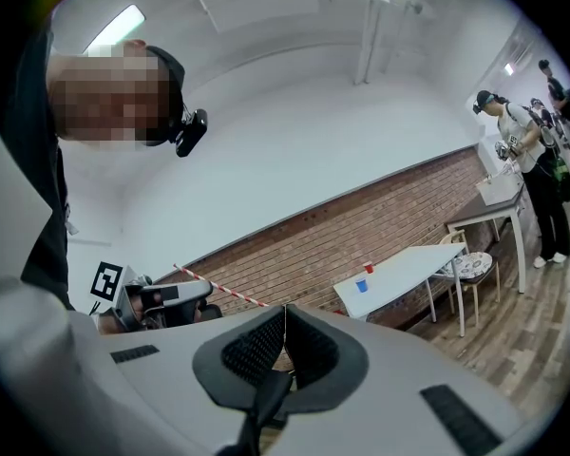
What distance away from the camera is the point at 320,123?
1345 millimetres

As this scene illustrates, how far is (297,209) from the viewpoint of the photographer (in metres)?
1.206

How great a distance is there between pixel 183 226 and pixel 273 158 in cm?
115.7

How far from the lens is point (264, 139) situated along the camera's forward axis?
138.4cm

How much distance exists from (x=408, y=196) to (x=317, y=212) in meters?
1.014

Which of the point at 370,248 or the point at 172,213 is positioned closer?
the point at 370,248

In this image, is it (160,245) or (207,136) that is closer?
(160,245)

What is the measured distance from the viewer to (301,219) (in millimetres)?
1332

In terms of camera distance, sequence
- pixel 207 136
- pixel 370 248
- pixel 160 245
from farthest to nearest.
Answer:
pixel 207 136
pixel 160 245
pixel 370 248

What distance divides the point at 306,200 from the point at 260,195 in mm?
411

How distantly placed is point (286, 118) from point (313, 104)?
0.395 m

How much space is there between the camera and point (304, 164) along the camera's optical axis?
1.274 metres

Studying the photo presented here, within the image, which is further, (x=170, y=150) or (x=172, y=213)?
(x=170, y=150)

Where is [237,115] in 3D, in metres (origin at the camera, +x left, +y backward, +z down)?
(0.600, -1.507, -1.428)

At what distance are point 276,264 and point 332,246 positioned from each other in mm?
538

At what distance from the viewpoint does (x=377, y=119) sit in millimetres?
1277

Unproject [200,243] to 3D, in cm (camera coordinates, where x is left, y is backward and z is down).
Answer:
(81.8, -127.0, 14.8)

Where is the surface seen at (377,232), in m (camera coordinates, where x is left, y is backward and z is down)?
(-0.874, -1.218, 0.035)

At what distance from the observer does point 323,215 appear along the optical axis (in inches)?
51.71

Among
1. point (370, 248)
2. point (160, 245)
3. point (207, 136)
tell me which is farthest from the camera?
point (207, 136)

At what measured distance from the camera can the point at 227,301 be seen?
50.70 inches

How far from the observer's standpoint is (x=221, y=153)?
4.648 ft

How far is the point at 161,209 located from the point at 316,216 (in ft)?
5.860
